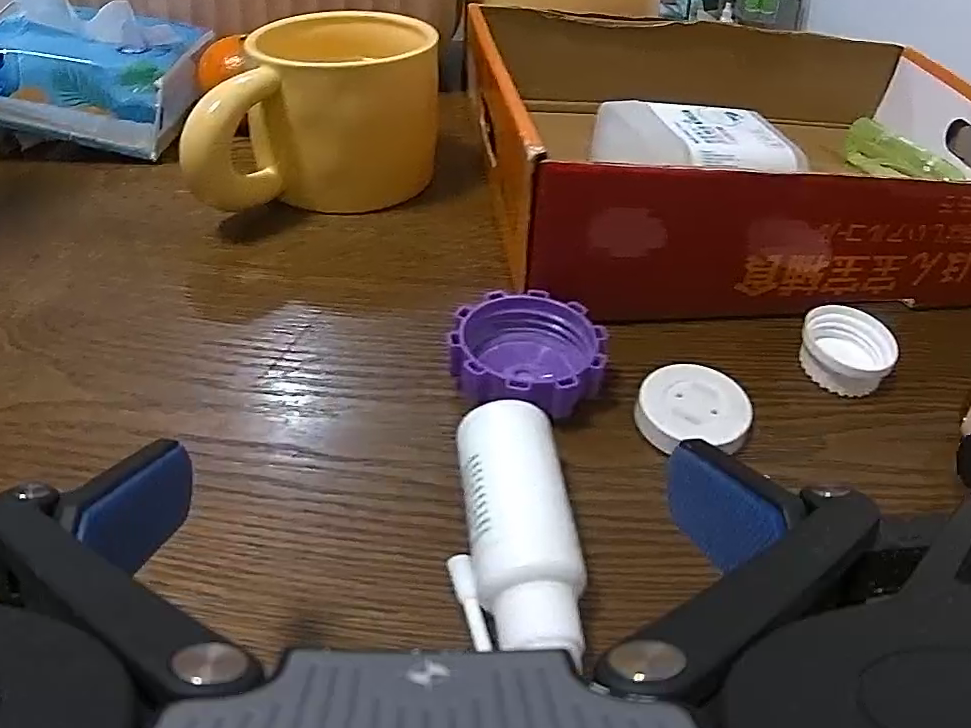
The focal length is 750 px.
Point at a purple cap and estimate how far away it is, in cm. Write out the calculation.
Location: (531, 346)
Edges: (450, 332), (605, 368)
Span in pixels = sqrt((605 - 450)**2 + (368 - 332)**2) = 159 px
Real span ~ 5.4 cm
Depth = focal length * real span / span in pixels = 750 * 5.4 / 159 = 25.5 cm
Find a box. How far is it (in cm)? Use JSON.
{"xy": [631, 242], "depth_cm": 27.1}
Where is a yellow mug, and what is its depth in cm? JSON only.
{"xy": [336, 93], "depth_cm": 32.8}
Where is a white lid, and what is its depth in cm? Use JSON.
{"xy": [686, 400], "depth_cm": 24.4}
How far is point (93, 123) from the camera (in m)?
0.39
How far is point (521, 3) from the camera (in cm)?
47.3
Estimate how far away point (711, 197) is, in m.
0.26
